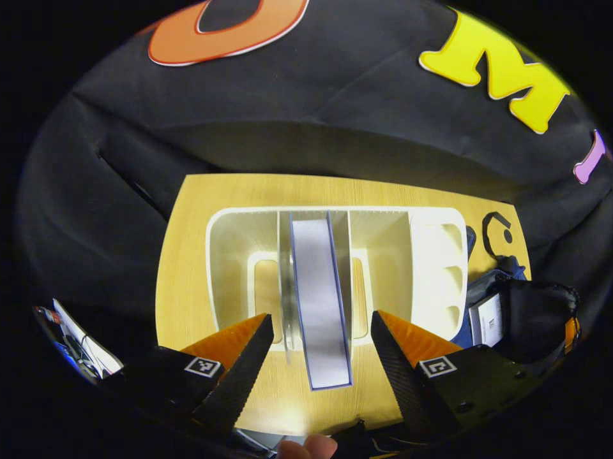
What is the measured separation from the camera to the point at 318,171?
0.43 m

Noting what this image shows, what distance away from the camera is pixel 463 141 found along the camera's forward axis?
280mm

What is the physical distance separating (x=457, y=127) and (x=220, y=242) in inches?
17.96

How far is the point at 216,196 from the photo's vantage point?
15.69 inches

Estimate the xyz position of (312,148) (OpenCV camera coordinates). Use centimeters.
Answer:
(0.9, -17.8, 36.4)

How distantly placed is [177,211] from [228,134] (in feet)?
0.70

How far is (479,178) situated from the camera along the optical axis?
0.37 metres

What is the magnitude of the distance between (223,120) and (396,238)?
14.48 inches

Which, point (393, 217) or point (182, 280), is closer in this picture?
point (393, 217)

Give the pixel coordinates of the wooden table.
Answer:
(188,255)

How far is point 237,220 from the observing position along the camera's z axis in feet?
0.77

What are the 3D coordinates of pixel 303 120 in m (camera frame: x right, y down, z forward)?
(-0.010, -0.211, 0.298)

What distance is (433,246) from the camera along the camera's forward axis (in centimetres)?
22.9

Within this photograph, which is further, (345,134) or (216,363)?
(345,134)

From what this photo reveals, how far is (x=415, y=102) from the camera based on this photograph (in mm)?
230

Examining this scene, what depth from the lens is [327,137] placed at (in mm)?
332

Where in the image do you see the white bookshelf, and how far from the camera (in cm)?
[238, 217], 22.9 cm

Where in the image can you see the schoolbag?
(532, 319)

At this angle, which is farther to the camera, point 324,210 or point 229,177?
point 229,177

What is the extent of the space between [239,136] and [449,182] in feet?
1.68

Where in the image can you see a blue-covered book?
(313,268)
